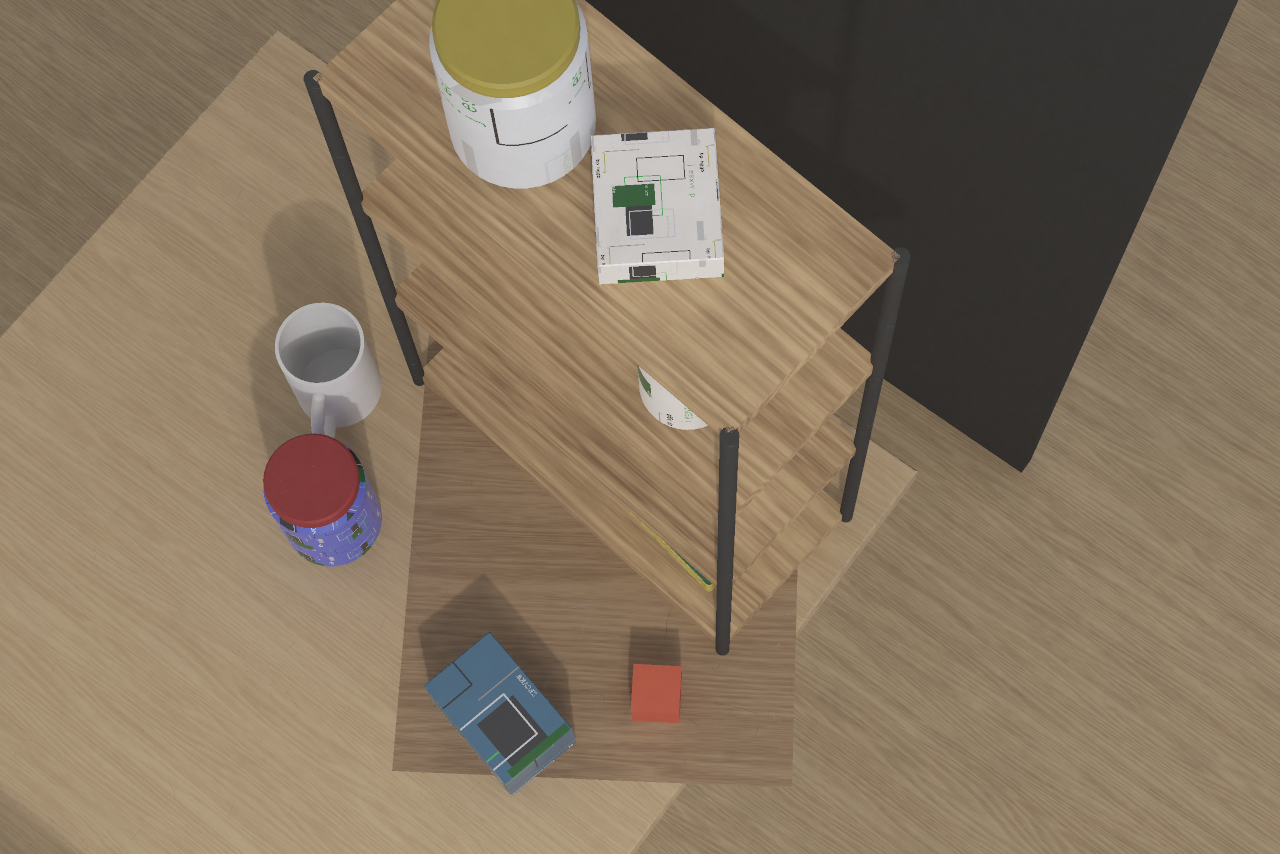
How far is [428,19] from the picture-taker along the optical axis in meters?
1.366

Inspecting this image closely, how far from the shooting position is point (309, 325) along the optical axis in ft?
5.938

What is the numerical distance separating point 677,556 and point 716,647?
8.0 cm

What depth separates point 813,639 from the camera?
264.9 centimetres

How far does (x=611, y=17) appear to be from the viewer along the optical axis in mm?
2390

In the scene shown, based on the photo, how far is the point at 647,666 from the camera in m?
1.739

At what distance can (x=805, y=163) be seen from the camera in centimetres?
237.1

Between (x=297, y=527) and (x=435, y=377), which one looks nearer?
(x=297, y=527)

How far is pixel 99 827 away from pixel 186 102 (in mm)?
1393

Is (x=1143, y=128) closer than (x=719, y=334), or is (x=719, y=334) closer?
(x=719, y=334)

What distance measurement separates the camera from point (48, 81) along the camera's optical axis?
2926 millimetres

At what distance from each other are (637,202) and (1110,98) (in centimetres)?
70.3

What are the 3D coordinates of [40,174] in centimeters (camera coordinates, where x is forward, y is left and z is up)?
(288.1, 78.7, 33.2)

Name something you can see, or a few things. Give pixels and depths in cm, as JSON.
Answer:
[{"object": "mug", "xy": [325, 357], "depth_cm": 186.9}, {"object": "jar", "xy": [322, 499], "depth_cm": 170.6}]

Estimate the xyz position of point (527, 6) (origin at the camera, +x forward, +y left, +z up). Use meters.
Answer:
(1.221, 0.063, 0.234)

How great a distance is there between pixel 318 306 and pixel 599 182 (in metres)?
0.541

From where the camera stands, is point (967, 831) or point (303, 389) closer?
point (303, 389)

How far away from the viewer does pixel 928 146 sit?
2146 millimetres
